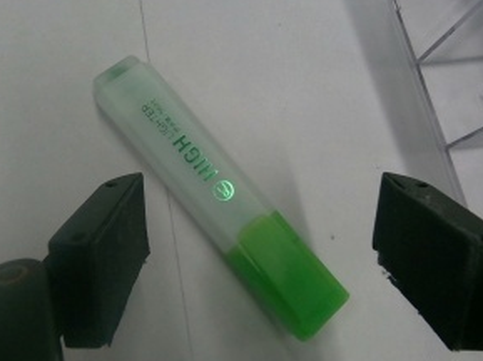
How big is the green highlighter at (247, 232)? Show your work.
True size: about 11.9 cm
Opposite edges: (108, 70), (325, 322)
Size in the image = sqrt((325 - 108)^2 + (322 - 70)^2) = 333 px
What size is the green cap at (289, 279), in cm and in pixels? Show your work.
True size: about 4.1 cm
Opposite edges: (244, 228), (325, 321)
Size in the image = sqrt((325 - 244)^2 + (321 - 228)^2) = 123 px
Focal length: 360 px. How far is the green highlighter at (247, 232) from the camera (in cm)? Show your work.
Distance = focal length * true size / size in the image = 360 * 11.9 / 333 = 12.9 cm
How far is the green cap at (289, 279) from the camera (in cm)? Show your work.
Distance = focal length * true size / size in the image = 360 * 4.1 / 123 = 12.0 cm
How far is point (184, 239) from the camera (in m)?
0.136
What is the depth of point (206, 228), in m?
0.131
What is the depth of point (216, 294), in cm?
13.2
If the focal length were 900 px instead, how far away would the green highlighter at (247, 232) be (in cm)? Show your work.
Distance = focal length * true size / size in the image = 900 * 11.9 / 333 = 32.2 cm
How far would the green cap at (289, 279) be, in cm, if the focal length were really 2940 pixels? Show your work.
Distance = focal length * true size / size in the image = 2940 * 4.1 / 123 = 98.0 cm
